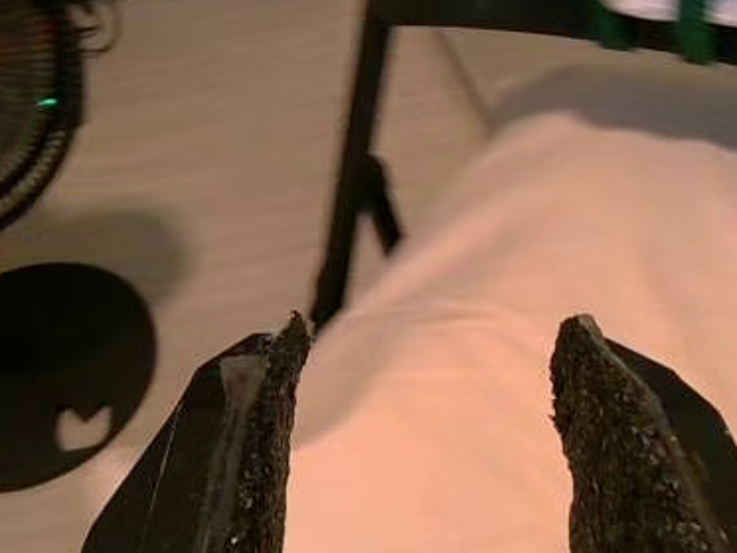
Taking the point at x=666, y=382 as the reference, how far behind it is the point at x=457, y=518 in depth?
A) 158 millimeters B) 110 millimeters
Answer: A) 158 millimeters
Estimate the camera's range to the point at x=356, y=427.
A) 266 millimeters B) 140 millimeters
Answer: A) 266 millimeters
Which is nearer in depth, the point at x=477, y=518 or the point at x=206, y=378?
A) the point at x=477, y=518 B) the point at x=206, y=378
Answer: B) the point at x=206, y=378
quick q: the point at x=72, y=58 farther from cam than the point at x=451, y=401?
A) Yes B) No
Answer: A) Yes
